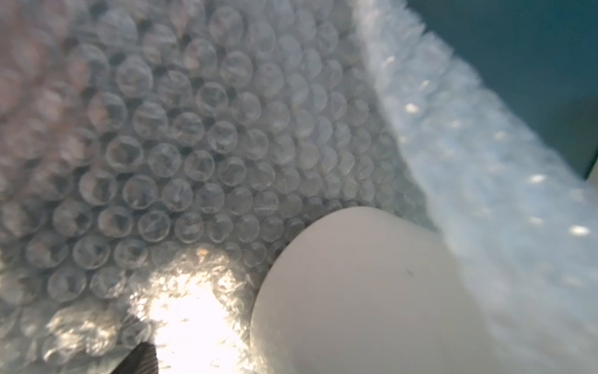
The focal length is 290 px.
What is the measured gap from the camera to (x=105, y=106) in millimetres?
71

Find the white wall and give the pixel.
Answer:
[378, 326]

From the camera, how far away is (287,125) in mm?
100

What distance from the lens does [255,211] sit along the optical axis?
0.342 ft

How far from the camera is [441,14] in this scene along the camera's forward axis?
120 millimetres

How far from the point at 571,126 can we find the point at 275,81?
0.214 meters

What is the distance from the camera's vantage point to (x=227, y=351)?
0.117 m

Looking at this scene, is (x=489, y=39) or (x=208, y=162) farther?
(x=489, y=39)

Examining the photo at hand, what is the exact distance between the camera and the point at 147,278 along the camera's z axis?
3.60 inches

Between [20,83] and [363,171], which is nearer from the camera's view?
[20,83]

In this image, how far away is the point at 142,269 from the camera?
0.090 meters

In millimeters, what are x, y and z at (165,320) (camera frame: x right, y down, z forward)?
(-46, 42, 99)

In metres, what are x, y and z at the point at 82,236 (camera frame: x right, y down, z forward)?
(-0.061, 0.013, 0.078)

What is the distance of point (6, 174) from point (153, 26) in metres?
0.050

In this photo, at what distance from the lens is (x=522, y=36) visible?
0.151 m

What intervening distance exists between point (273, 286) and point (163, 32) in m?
0.086

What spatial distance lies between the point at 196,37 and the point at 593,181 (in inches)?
11.32

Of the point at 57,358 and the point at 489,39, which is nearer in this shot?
the point at 57,358
